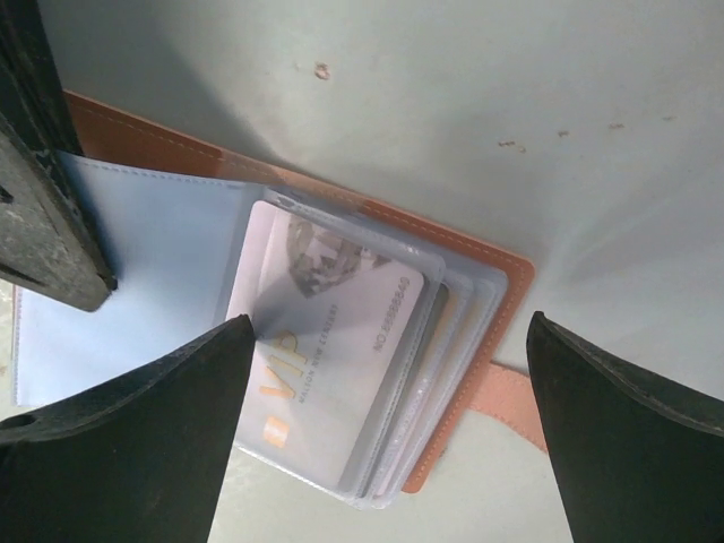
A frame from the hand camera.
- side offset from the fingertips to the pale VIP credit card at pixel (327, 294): Left 18 millimetres.
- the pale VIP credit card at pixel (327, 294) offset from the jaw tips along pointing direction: 6 millimetres.
